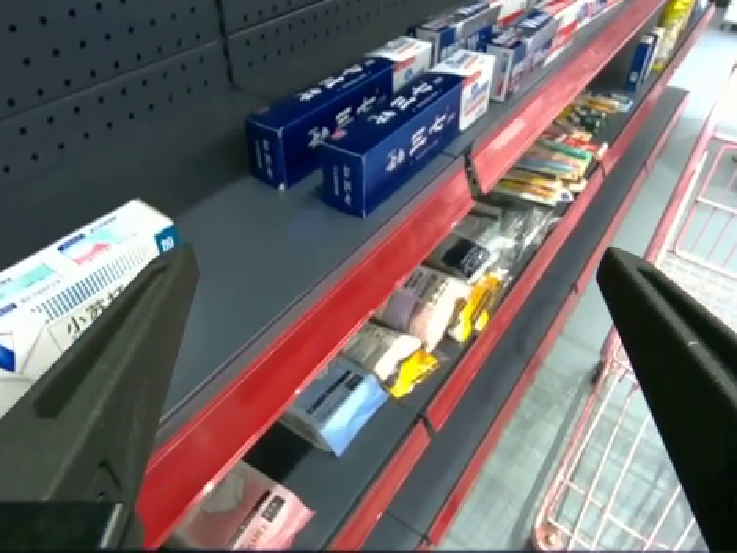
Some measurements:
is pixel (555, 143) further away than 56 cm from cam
Yes.
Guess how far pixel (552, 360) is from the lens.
145.6 cm.
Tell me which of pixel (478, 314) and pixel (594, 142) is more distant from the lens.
Pixel (594, 142).
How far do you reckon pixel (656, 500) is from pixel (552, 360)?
41.6 cm.
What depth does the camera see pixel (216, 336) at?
30.8 cm.
